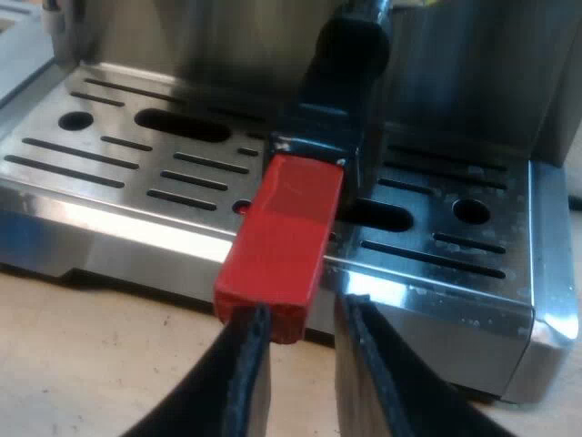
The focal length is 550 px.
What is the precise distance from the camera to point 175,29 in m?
0.327

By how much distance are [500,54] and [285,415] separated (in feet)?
0.691

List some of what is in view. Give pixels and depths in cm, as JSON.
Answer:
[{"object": "espresso machine", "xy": [474, 300], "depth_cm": 24.4}, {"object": "handle", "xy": [350, 64], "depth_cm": 19.0}]

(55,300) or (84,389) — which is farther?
(55,300)

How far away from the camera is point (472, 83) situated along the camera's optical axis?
0.302 metres

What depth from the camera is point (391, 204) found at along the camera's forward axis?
0.932 feet

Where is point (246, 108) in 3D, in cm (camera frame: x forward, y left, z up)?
(33.6, 3.1, 7.2)

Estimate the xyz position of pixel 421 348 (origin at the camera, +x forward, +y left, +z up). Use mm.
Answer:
(254, -56, -55)

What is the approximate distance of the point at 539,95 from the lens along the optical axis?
29.7cm

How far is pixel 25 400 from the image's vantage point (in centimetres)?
25.8

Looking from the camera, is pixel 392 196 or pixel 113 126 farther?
pixel 113 126

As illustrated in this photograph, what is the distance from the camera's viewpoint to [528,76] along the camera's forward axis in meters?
0.292

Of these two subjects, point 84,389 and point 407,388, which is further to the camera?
point 84,389

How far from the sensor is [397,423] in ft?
0.234

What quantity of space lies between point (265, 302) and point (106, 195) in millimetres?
183

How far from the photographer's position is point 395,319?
9.83 inches

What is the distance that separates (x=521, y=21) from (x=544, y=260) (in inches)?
4.63

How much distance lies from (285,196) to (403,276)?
0.403 ft
